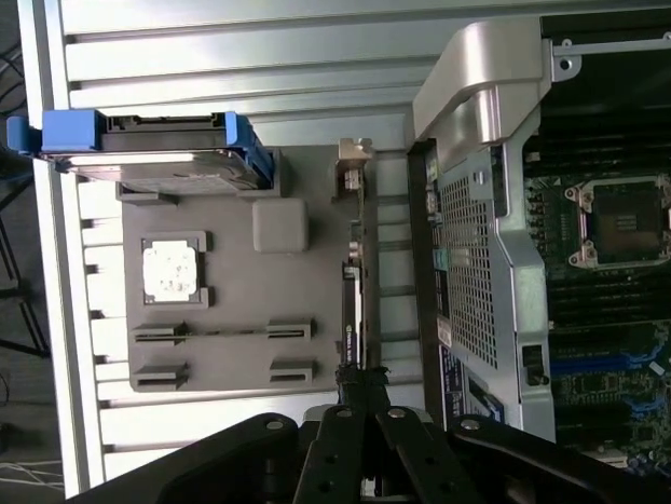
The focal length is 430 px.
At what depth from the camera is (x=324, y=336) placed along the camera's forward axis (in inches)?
14.46

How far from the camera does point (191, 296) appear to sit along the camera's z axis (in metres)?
0.351

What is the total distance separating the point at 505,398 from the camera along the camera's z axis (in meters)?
0.222

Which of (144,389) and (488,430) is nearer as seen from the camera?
(488,430)

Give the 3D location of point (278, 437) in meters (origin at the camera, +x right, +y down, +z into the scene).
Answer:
(-0.013, 0.043, 0.097)

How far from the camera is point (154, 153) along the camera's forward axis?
21.7 cm

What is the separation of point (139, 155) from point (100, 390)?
255 mm

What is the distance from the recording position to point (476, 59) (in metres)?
0.205

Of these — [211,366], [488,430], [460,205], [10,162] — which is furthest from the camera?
[10,162]

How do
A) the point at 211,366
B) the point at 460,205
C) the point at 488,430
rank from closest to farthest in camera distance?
1. the point at 488,430
2. the point at 460,205
3. the point at 211,366

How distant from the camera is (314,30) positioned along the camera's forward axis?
369 mm

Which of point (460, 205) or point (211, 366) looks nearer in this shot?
point (460, 205)

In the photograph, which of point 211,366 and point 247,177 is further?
point 211,366

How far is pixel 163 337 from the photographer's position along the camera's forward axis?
338 millimetres

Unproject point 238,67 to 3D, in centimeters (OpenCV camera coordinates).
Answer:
(-8.4, -16.1, 37.0)

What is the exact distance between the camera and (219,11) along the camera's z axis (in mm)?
368

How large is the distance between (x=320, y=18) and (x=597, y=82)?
0.230m

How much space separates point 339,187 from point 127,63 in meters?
0.221

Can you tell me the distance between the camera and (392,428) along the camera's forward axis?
101 mm

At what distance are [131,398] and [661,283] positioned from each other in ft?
1.539

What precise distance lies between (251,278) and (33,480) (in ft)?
4.378

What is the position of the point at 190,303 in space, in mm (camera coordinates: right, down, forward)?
(-120, 43, 353)

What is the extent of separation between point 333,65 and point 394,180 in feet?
0.372
